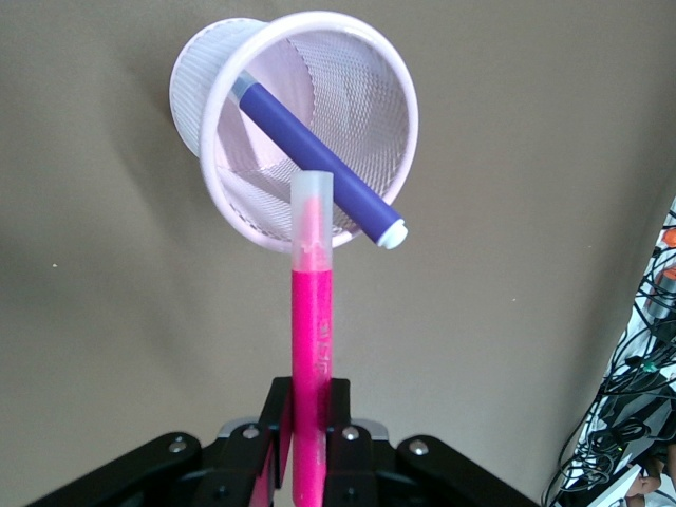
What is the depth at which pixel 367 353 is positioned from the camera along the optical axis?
1.284ft

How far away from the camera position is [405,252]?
1.157ft

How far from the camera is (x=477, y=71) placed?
0.300 m

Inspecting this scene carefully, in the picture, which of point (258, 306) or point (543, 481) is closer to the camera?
point (258, 306)

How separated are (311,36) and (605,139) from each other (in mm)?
372

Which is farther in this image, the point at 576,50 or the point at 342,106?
the point at 576,50

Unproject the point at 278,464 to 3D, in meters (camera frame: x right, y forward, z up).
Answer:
(-0.020, 0.128, -0.066)

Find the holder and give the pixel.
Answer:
(228, 201)

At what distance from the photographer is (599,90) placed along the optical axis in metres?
0.379

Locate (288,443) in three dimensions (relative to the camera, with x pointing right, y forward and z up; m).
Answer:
(-0.019, 0.147, -0.068)

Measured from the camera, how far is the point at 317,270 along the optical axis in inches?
5.53

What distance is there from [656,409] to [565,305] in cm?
72.2

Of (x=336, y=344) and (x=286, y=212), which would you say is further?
(x=336, y=344)

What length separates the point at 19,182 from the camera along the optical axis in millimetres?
196

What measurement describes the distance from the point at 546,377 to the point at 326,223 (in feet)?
2.132

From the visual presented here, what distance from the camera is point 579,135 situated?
39.6 centimetres

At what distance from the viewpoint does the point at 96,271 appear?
233mm

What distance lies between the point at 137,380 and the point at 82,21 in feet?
0.712
